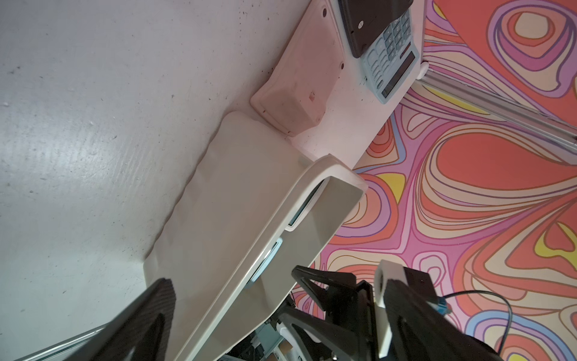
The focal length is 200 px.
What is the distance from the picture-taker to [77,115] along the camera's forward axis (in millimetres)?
150

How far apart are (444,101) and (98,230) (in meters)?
0.886

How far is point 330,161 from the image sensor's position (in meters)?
0.171

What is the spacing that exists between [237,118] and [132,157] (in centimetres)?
10.7

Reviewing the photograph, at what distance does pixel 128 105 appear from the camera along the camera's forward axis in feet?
0.549

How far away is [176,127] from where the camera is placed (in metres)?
0.205

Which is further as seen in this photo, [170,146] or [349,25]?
[349,25]

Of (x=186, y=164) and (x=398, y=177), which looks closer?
(x=186, y=164)

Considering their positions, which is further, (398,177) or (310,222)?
(398,177)

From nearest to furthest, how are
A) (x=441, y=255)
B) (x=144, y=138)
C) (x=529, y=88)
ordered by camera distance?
1. (x=144, y=138)
2. (x=529, y=88)
3. (x=441, y=255)

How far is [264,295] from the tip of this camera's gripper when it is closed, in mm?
341

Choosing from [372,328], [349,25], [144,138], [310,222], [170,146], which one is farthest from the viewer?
[310,222]

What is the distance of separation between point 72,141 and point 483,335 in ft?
3.041

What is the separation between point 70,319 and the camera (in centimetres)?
25.0

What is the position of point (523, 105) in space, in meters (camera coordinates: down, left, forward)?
(-0.183, -0.632, 0.544)

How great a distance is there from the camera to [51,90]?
0.134 m

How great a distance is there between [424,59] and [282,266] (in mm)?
709

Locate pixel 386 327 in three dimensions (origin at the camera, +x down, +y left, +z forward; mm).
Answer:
(165, -113, 237)

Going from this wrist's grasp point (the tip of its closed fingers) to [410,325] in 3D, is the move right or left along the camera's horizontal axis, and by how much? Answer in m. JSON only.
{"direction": "right", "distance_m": 0.046}

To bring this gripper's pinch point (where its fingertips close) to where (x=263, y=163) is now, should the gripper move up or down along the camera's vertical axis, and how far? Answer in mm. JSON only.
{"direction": "up", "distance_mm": 63}

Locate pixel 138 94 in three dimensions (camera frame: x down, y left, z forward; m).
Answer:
(-0.065, 0.126, 0.168)

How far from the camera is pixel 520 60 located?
0.444m

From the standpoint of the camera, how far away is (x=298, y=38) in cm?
23.2

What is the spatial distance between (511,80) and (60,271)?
0.901 metres

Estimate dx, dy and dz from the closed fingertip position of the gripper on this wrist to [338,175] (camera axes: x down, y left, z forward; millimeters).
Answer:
(-52, -46, 94)

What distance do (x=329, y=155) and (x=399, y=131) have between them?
2.172ft

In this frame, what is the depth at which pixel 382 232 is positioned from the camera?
0.716m
